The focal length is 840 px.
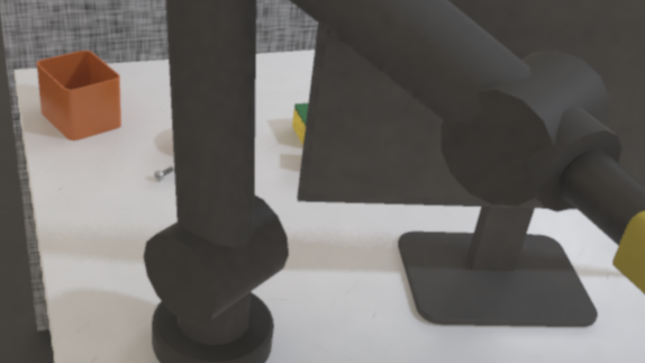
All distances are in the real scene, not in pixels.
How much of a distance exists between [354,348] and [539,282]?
0.884 ft

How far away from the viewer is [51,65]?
125.0 cm

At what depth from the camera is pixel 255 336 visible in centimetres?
88.0

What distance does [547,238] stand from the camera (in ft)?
3.718

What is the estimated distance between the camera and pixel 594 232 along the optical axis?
1177 mm

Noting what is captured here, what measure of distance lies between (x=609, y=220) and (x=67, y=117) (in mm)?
820

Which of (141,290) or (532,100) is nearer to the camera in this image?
(532,100)

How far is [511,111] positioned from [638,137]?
35.8cm

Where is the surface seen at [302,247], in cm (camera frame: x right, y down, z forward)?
(-2.5, 8.5, 107.1)

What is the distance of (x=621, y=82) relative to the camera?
0.916 m

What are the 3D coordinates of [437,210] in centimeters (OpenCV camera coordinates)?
(15.9, 4.1, 117.6)

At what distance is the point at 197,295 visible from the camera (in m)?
0.796

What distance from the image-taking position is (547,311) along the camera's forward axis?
3.314 feet

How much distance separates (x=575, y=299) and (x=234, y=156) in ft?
1.667

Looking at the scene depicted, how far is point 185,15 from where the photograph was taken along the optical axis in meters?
0.678
